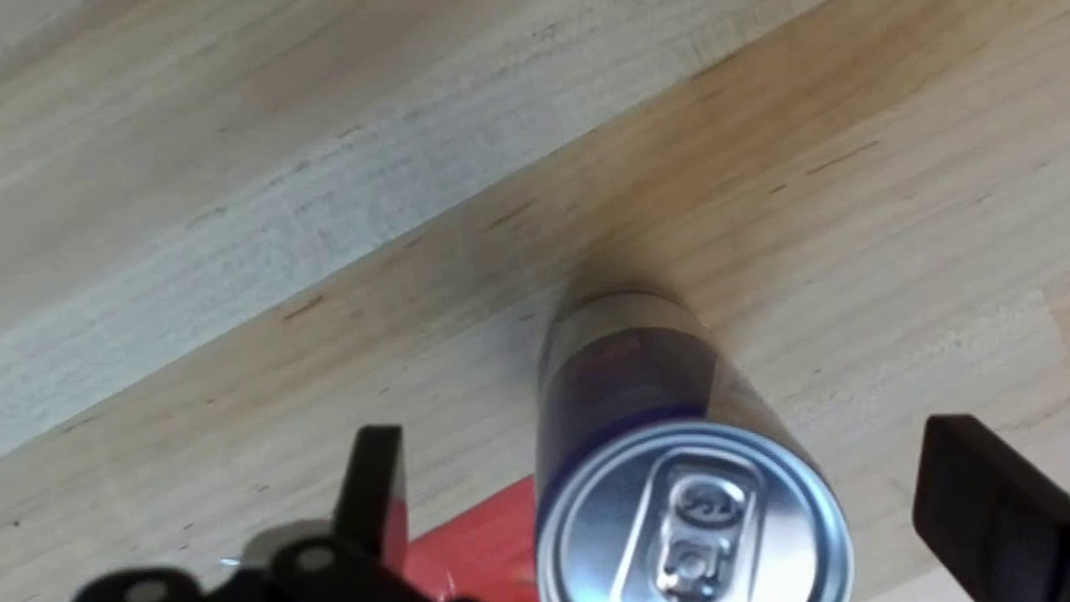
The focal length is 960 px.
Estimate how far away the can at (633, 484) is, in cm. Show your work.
True size ≈ 4.5 cm
Edges: (536, 494), (815, 467)
Size in the image = √((815 - 536)² + (494 - 467)²) = 280 px
Depth = focal length × true size / size in the image = 960 × 4.5 / 280 = 15.4 cm
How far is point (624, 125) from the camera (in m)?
0.271
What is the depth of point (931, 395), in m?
0.282
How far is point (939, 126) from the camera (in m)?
0.266
